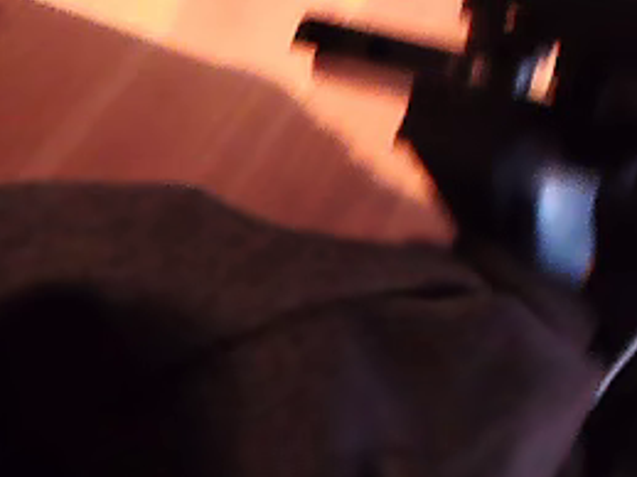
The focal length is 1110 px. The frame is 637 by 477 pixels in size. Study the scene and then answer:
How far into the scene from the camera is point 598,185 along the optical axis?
22.7 centimetres

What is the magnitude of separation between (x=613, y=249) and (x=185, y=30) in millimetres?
168

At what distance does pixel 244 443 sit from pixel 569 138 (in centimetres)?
13.2

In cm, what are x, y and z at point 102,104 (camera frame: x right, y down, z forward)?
(-6.1, -3.8, 31.3)

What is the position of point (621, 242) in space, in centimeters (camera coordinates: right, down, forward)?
(6.2, 0.1, 23.1)

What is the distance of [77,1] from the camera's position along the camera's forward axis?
12.89 inches

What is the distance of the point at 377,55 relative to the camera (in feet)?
0.89

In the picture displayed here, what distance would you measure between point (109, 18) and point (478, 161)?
14.3 cm

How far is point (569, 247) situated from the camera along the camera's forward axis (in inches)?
9.51

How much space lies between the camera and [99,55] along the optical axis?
0.32 m

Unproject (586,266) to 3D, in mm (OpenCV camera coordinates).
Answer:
(58, 6, 242)

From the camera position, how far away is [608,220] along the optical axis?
0.23 metres

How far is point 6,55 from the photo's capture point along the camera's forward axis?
0.993 feet

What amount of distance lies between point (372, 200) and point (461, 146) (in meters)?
0.12

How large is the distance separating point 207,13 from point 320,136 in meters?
0.05

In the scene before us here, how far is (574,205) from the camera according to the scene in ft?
0.77

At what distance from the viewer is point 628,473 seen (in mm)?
236
